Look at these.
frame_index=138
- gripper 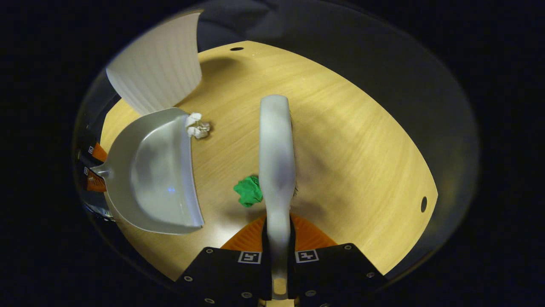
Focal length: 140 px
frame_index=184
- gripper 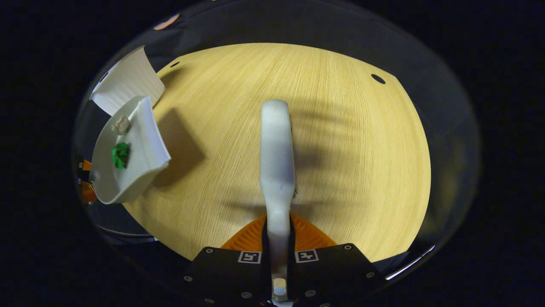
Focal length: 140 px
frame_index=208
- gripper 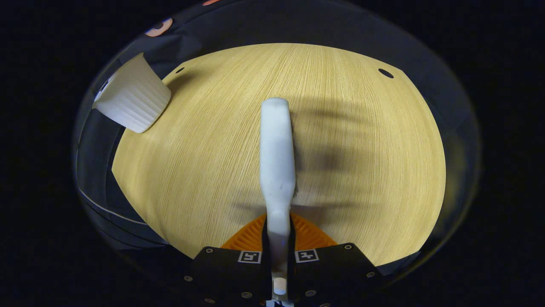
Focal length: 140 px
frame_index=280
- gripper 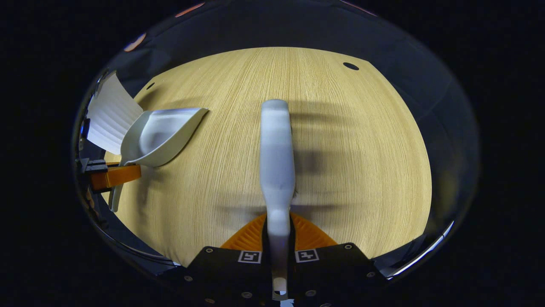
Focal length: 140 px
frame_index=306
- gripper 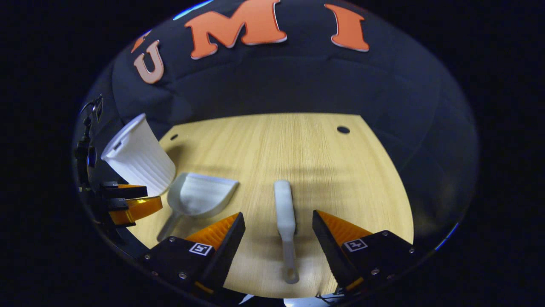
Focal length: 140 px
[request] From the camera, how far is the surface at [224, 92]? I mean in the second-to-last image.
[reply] 230 mm.
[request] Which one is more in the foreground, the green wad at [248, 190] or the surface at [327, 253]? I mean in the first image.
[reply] The surface at [327, 253].
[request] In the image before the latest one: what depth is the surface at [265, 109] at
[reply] 145 mm.
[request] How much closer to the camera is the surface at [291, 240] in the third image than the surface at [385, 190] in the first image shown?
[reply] 84 mm.
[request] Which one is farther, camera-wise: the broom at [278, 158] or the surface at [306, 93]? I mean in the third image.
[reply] The surface at [306, 93].
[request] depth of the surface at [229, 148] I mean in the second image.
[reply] 191 mm.
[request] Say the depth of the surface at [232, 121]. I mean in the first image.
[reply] 199 mm.
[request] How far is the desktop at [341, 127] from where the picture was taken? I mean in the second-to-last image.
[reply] 190 mm.
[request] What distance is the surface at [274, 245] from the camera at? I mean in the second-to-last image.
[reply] 97 mm.
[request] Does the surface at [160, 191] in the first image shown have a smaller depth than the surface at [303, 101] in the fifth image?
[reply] Yes.
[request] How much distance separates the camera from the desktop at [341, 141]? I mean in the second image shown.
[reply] 189 mm.
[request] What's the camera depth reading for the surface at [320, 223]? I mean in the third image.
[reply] 148 mm.
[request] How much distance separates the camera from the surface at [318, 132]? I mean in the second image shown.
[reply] 194 mm.
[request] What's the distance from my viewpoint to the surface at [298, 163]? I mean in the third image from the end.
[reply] 175 mm.
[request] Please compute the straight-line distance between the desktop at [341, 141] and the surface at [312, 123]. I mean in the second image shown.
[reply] 53 mm.
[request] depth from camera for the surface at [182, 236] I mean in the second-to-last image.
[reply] 145 mm.
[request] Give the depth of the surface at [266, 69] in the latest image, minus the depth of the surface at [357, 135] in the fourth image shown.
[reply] 146 mm.
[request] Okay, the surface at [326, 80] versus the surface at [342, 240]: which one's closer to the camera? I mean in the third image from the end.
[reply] The surface at [342, 240].
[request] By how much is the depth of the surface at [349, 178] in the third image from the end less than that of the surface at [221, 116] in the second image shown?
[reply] 52 mm.
